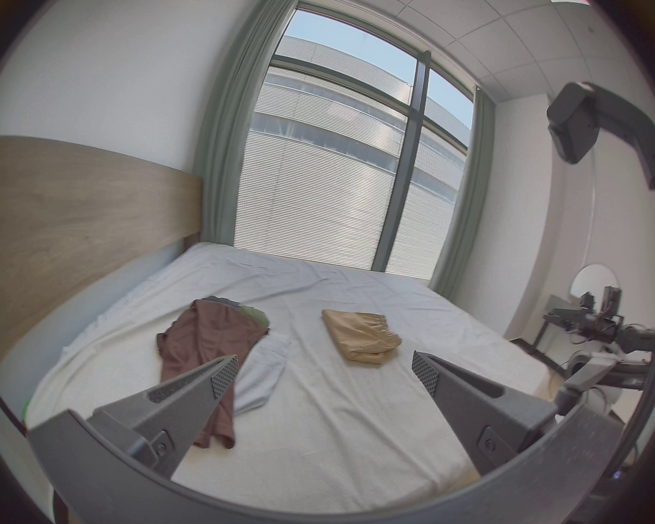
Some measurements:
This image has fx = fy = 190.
Q: Work out how far pixel (364, 205) is from the camera's viewpoint. Measure in m.
A: 1.67 meters
Q: Work out how far pixel (291, 115) is from the camera's viewpoint. Measure in m.
A: 1.27 meters
Q: Work out how far pixel (322, 402) is from the camera's viewpoint. Measure in m.
A: 0.37 meters
Q: Work out how far pixel (244, 188) is from the camera's viewpoint. Measure in m.
A: 1.33 meters
Q: Work out how far pixel (336, 129) is from the camera's viewpoint. Measure in m.
A: 1.40 meters
Q: Work out how far pixel (382, 231) is from the camera's viewpoint. Measure in m.
A: 1.80 meters
